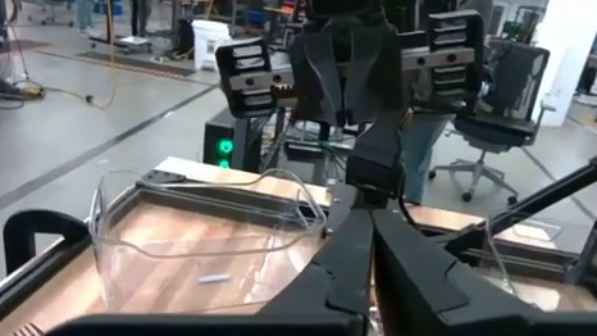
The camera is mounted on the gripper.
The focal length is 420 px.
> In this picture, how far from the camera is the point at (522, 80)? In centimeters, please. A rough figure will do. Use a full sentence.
The point at (522, 80) appears at a camera distance of 269 cm.
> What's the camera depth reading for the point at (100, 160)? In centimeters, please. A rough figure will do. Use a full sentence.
The image puts the point at (100, 160) at a depth of 286 cm.
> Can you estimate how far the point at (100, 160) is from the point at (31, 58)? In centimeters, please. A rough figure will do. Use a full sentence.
A string stretched from the point at (31, 58) to the point at (100, 160) would measure 296 cm.
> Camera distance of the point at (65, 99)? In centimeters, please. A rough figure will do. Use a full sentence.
The camera's distance to the point at (65, 99) comes out to 388 cm.
